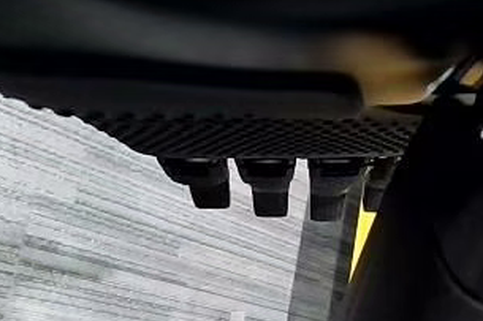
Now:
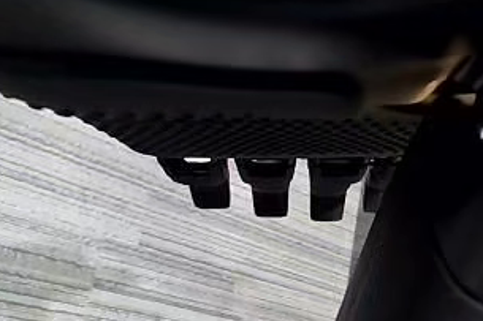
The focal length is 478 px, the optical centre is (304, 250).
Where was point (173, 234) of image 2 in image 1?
[112, 194]
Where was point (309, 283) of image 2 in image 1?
[258, 251]
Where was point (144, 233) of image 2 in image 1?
[81, 190]
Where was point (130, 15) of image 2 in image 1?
on the gripper
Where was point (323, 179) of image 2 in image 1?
on the gripper
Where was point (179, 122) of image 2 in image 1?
on the gripper
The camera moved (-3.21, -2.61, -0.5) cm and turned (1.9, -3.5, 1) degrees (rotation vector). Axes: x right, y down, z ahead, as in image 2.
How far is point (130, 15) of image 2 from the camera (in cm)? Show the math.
In image 1: it moves with the camera, so can't triangulate
Depth by eye ≈ 5.2 cm
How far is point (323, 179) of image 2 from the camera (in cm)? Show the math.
In image 1: it moves with the camera, so can't triangulate
Depth by eye ≈ 15.6 cm
